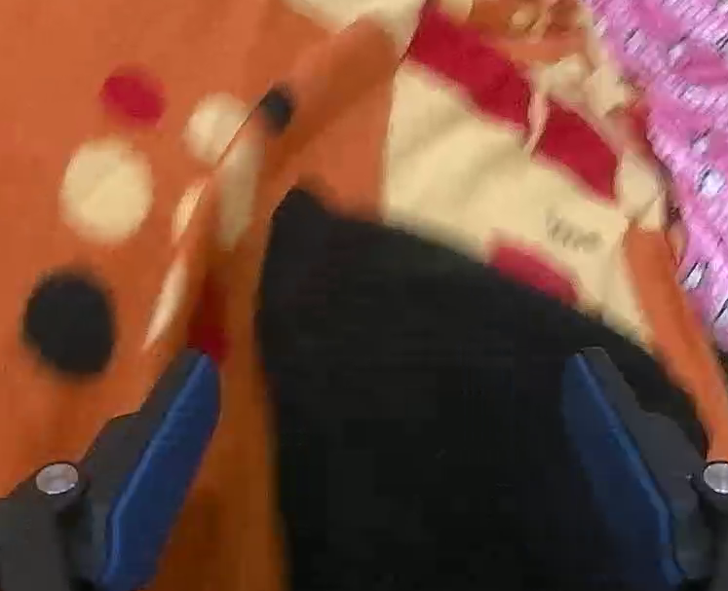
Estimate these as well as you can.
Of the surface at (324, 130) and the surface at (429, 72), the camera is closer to the surface at (324, 130).
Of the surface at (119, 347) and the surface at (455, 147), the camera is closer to the surface at (119, 347).
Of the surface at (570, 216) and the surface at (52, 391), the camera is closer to the surface at (52, 391).
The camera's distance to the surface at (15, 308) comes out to 13 centimetres.
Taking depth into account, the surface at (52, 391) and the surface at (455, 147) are 28 centimetres apart.
